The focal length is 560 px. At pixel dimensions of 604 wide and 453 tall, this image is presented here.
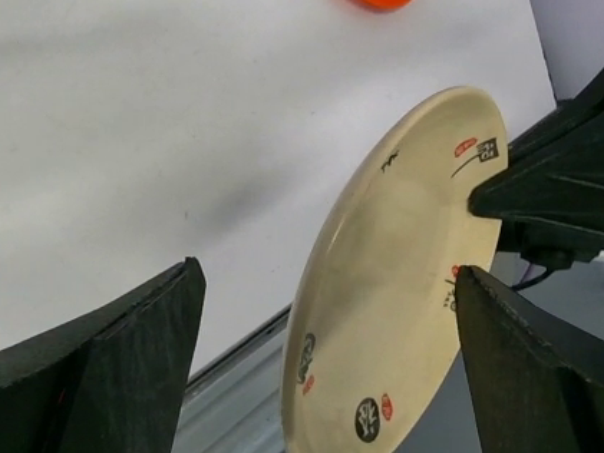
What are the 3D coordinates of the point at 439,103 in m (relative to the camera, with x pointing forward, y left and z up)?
(0.169, -0.042, 0.038)

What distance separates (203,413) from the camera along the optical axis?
1.431 ft

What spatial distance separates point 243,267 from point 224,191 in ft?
0.206

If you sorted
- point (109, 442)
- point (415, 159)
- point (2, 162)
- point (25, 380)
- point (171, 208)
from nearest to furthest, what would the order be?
point (25, 380), point (109, 442), point (415, 159), point (2, 162), point (171, 208)

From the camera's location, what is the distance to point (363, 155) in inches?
20.87

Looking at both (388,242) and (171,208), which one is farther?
(171,208)

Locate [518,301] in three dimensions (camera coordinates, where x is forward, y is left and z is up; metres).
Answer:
(0.112, -0.044, -0.015)

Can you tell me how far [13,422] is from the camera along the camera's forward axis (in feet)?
0.238

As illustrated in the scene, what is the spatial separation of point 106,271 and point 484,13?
51.1 cm

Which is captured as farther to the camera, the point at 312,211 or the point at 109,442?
the point at 312,211

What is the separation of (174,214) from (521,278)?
1.463 ft

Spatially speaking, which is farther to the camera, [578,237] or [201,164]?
[578,237]

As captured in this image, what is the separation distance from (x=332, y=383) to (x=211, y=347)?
25.5cm

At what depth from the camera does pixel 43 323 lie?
0.372m

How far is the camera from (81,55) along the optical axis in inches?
14.99

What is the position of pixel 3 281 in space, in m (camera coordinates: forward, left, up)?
(0.359, 0.182, -0.034)

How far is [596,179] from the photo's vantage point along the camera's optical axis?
0.233 metres

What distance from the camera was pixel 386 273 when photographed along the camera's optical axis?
0.734ft

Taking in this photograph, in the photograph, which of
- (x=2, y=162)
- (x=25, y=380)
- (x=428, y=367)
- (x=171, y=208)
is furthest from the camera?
(x=171, y=208)

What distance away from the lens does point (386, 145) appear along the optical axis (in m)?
0.154

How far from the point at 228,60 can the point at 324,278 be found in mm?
322

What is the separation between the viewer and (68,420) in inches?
3.35

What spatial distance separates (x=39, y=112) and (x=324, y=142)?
0.758 ft
